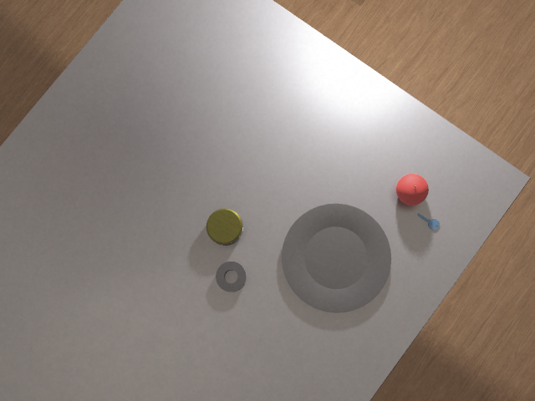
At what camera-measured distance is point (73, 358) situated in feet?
4.700

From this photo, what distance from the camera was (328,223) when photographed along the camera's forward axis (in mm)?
1448

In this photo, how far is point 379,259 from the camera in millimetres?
1424

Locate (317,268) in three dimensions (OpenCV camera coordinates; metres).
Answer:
(0.116, 0.159, 1.435)

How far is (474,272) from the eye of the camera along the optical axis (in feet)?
7.207

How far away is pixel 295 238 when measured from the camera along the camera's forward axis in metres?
1.441

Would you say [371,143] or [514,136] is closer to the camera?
[371,143]

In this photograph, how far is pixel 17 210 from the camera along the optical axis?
1.499 meters

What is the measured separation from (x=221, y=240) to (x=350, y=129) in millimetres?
411

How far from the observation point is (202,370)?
1.413 metres

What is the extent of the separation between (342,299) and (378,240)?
16.1 cm

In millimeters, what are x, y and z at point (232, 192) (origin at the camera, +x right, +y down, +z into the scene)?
(-84, -19, 1479)

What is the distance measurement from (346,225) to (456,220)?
25.8cm

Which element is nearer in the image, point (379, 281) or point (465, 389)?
point (379, 281)

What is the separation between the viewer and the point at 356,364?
139.8 cm

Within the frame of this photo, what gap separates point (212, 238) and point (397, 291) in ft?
1.461

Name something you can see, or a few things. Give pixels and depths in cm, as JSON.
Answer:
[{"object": "can", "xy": [225, 226], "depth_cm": 143.1}]

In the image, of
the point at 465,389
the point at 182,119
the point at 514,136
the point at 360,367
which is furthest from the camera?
the point at 514,136
